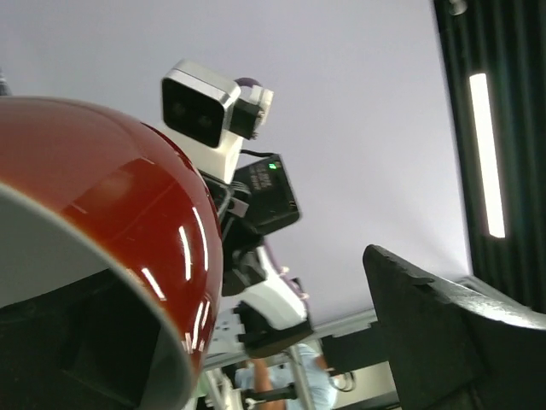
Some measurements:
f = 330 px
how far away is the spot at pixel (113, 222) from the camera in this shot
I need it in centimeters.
7.0 cm.
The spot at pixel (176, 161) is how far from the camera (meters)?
0.102 m.
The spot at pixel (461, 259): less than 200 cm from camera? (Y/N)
Y.
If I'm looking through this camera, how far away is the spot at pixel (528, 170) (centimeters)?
185.4 cm.
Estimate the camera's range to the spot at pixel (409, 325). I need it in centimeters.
10.2 cm.
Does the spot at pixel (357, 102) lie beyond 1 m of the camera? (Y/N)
N.
